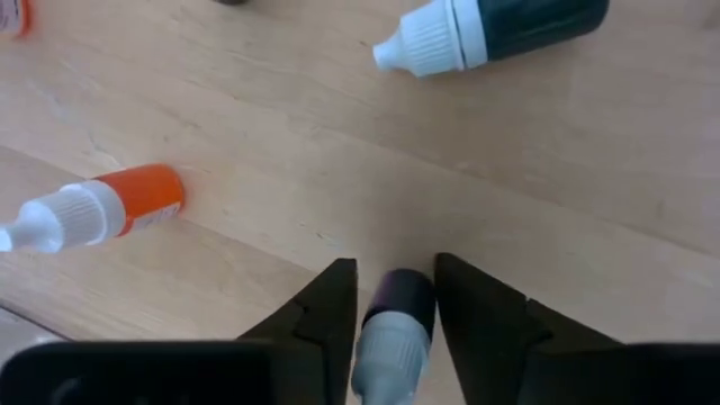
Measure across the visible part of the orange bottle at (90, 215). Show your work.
Physical size ~ 1.8 cm
Endpoints: (82, 181), (98, 243)
Apparent size = sqrt((98 - 82)**2 + (243 - 181)**2) = 64 px
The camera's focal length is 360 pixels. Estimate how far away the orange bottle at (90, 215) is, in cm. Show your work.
Distance from the camera = focal length * physical size / apparent size = 360 * 1.8 / 64 = 10.1 cm
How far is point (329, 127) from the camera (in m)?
0.110
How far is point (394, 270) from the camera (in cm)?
11.4
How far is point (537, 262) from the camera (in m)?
0.103
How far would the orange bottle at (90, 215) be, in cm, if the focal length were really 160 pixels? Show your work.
Distance from the camera = focal length * physical size / apparent size = 160 * 1.8 / 64 = 4.5 cm
